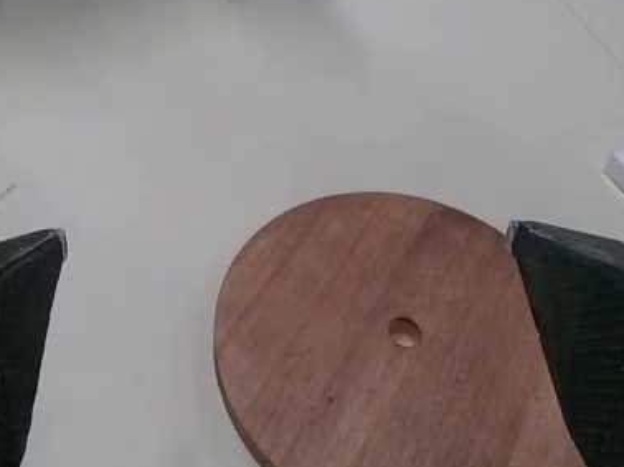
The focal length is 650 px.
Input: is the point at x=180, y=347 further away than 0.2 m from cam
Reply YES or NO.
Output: YES.
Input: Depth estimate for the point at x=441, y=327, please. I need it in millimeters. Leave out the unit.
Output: 253
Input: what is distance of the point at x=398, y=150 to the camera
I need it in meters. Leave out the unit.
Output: 0.335
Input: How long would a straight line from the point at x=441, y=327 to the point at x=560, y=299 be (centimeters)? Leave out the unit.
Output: 16.2
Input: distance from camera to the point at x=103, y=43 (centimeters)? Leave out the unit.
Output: 35.8
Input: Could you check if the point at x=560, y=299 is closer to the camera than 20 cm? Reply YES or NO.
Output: YES.
